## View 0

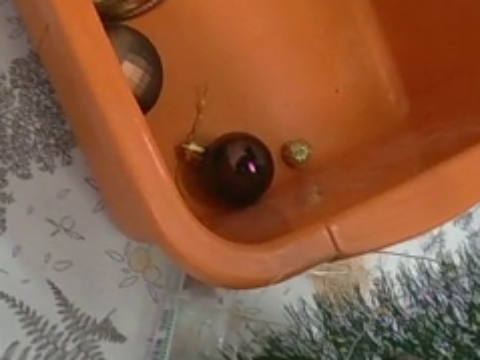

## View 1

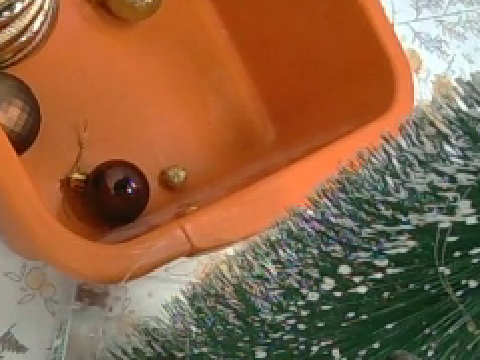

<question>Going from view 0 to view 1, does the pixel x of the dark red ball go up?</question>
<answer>no</answer>
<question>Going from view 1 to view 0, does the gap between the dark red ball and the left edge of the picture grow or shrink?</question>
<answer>grow</answer>
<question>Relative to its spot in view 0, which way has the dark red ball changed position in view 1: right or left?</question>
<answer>left</answer>
